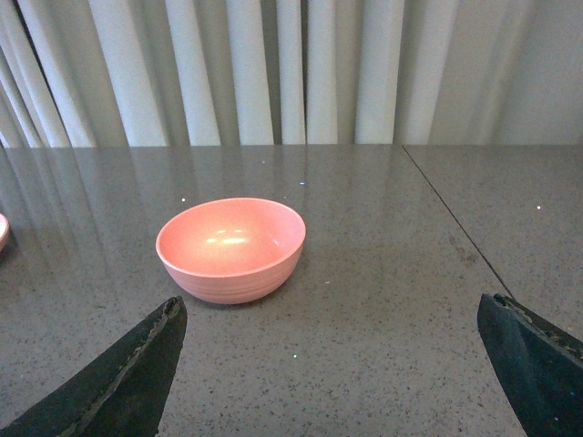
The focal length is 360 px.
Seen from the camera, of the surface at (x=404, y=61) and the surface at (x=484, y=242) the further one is the surface at (x=404, y=61).
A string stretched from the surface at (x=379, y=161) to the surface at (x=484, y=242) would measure 26.7 centimetres.
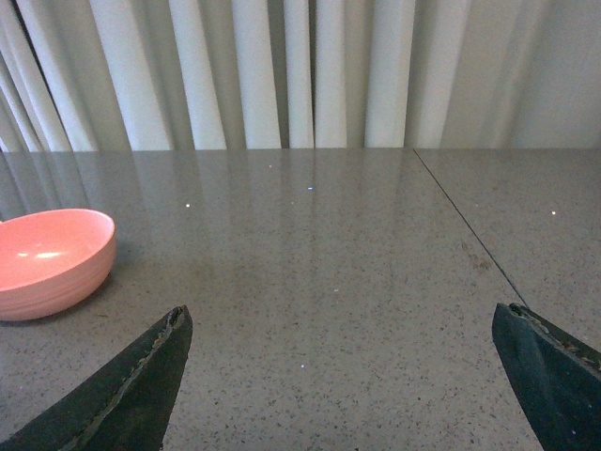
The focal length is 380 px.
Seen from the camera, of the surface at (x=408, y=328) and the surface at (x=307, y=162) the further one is the surface at (x=307, y=162).
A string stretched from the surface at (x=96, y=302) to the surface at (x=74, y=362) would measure 7.1 centimetres.
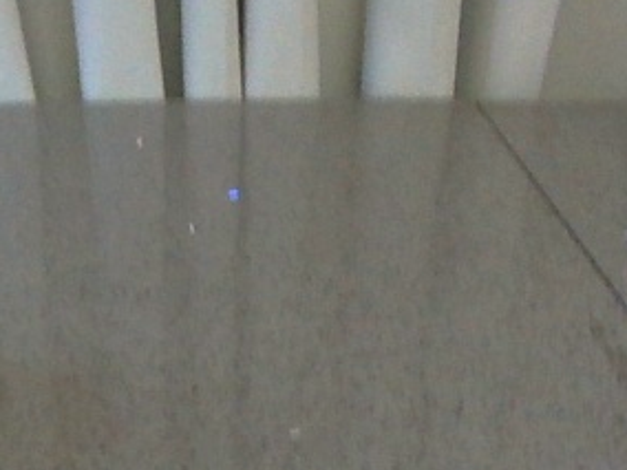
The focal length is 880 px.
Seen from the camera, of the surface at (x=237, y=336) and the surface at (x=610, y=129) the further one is the surface at (x=610, y=129).
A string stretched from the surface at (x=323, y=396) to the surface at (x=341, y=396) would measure 0.7 centimetres.
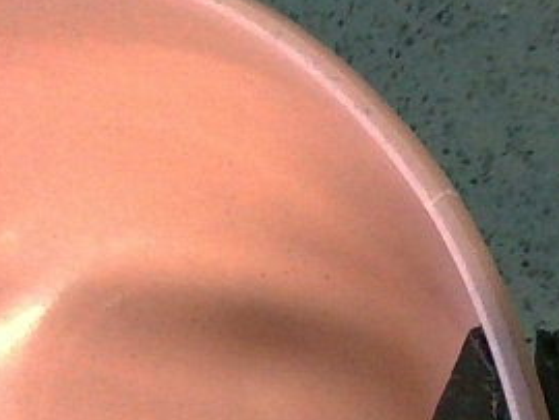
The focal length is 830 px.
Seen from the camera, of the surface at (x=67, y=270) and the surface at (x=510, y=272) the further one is the surface at (x=510, y=272).
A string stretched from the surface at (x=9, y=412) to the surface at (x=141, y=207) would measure 4.5 centimetres.
